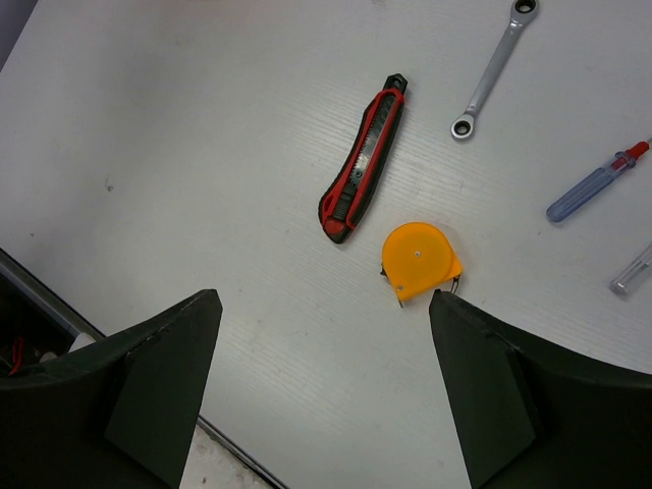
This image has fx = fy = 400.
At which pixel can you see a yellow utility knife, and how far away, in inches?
I don't see a yellow utility knife.
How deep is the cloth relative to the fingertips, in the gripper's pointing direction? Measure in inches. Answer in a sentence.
I don't see the cloth anywhere in the frame.
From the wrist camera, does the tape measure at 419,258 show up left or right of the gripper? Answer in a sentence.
I'd say right.
